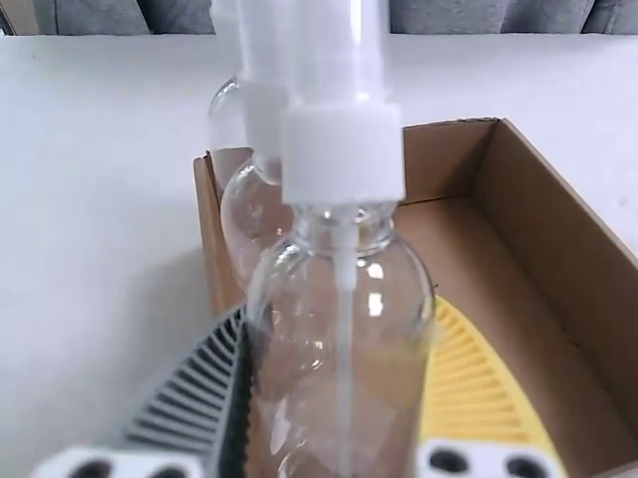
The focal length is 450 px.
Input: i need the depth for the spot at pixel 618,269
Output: It's about 8.2 inches away.
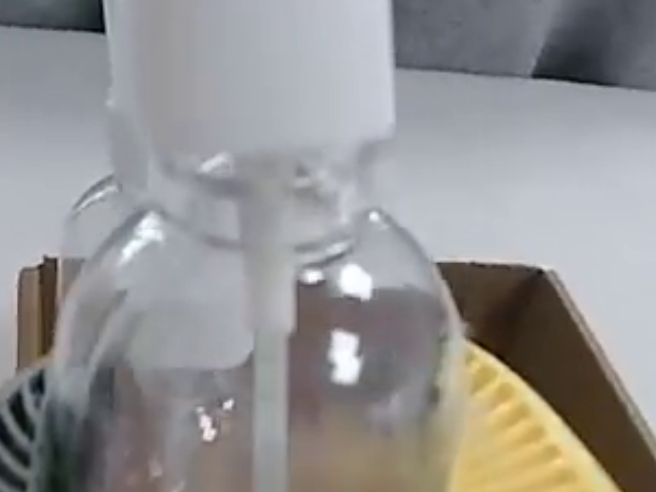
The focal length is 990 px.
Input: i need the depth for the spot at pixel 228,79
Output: It's about 3.5 inches away.
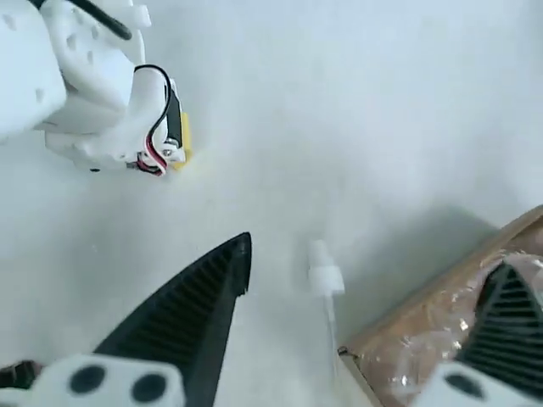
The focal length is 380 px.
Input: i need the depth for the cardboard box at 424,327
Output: It's about 9.5 inches away.
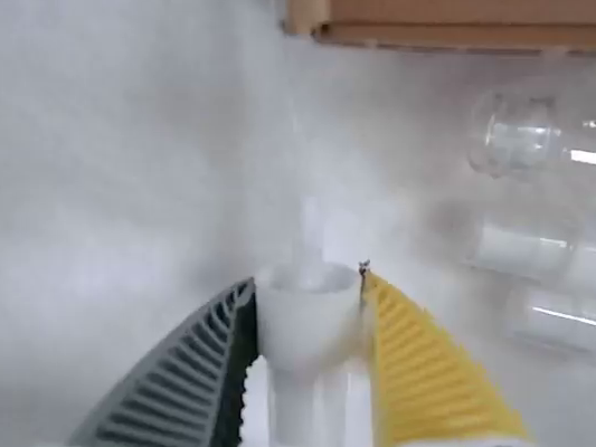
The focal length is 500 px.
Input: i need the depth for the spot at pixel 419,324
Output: It's about 4.6 inches away.
